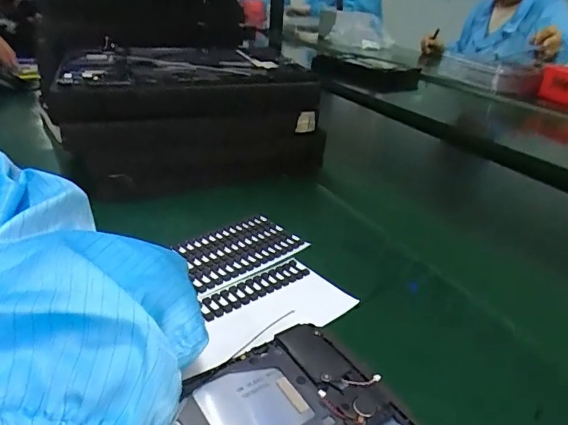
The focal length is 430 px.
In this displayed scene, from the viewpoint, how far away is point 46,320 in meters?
0.148

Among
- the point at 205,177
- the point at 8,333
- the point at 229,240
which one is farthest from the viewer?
the point at 205,177

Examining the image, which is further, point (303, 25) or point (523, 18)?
point (303, 25)

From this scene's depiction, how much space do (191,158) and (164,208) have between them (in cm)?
5.9

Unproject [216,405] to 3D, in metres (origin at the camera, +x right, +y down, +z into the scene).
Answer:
(-0.030, 0.087, 0.194)

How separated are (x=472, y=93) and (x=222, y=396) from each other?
3.443 ft

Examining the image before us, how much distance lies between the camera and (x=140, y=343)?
156 millimetres

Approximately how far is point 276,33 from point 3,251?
5.337ft

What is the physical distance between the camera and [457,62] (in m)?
1.129

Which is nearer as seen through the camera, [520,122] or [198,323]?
[198,323]

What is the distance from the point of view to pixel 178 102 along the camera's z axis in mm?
396

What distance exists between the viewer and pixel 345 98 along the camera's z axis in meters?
0.883

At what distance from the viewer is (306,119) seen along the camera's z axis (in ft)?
1.486

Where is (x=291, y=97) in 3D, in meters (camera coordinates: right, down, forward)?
(0.008, -0.115, 0.430)

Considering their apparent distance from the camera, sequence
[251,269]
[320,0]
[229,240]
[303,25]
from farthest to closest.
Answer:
[320,0], [303,25], [229,240], [251,269]

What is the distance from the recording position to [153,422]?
150 millimetres

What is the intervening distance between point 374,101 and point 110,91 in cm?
62.7

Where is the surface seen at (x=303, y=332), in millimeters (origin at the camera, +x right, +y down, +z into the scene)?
(11, 66, 237)

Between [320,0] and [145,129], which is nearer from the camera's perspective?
[145,129]

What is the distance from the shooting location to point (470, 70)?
1.081m

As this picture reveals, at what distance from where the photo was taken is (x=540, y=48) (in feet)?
3.441

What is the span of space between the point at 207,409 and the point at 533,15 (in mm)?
1680

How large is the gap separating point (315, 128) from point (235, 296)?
0.776ft
